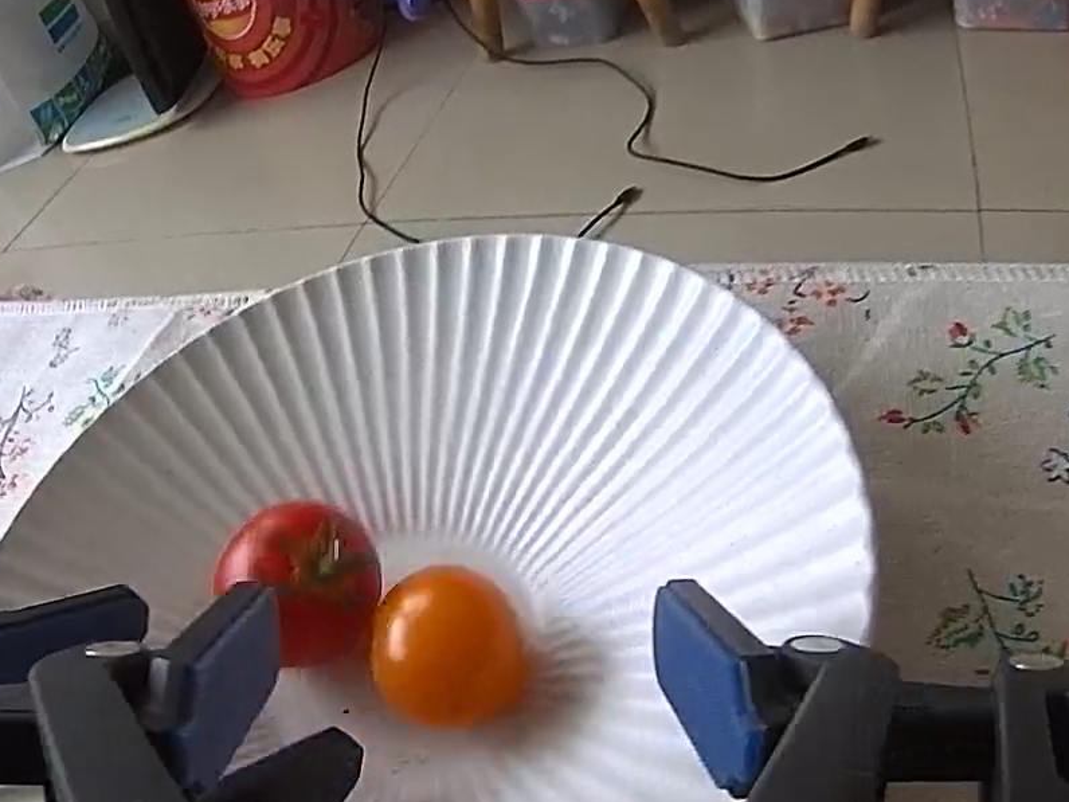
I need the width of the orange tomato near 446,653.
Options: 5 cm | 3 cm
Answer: 3 cm
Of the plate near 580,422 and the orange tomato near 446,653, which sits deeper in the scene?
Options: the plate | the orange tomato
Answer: the plate
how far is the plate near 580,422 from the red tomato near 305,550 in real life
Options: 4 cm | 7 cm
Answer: 7 cm
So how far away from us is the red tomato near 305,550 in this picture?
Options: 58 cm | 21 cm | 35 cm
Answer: 21 cm
